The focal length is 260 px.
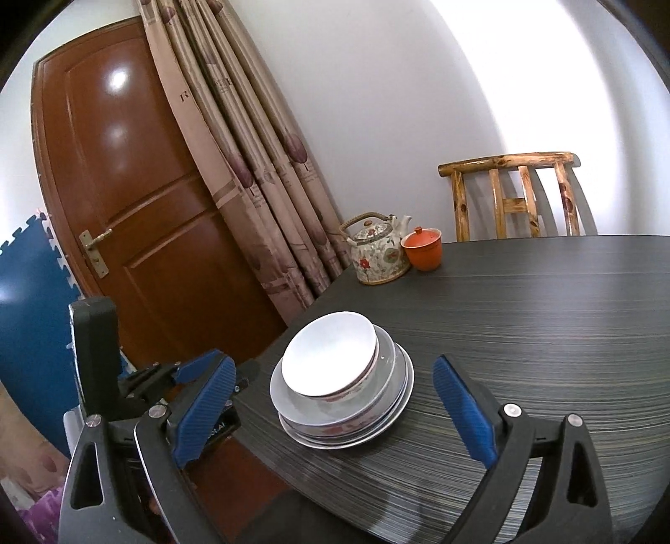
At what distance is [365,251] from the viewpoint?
536mm

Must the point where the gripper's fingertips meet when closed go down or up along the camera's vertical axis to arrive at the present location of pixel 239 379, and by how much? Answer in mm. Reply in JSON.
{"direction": "down", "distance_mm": 38}

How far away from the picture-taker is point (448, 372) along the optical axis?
0.099m

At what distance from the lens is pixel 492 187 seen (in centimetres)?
56.1

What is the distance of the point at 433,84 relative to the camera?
1.693ft

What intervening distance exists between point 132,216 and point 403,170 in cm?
94.8

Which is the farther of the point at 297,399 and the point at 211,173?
the point at 211,173

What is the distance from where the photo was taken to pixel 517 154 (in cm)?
48.0

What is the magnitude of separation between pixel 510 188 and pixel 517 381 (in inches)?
22.44

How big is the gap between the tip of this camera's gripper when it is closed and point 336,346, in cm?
15.0

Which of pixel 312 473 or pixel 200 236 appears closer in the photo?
pixel 312 473

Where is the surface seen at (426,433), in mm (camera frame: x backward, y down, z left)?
(-234, 162, -100)

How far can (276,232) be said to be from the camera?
2.914 ft

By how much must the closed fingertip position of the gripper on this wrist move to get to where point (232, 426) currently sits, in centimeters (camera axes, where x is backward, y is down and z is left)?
(-0.4, 5.1, 6.4)

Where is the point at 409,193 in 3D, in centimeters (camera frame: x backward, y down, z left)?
(-79.1, -30.4, -24.8)

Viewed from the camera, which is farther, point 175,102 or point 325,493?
point 175,102

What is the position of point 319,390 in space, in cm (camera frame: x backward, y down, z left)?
(-23.2, 10.1, 1.5)

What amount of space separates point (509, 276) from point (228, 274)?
3.043 feet

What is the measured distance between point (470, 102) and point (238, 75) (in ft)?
2.699

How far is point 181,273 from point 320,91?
833 mm

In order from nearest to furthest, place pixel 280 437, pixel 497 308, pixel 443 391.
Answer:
1. pixel 443 391
2. pixel 280 437
3. pixel 497 308

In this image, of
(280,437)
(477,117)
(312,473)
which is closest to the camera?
(312,473)

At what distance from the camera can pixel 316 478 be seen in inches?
9.09

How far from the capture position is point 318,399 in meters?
0.231

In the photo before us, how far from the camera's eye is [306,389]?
0.238 m

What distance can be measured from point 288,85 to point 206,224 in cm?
64.4

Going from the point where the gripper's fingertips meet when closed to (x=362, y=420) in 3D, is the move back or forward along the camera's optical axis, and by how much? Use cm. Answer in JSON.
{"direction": "forward", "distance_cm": 9.4}
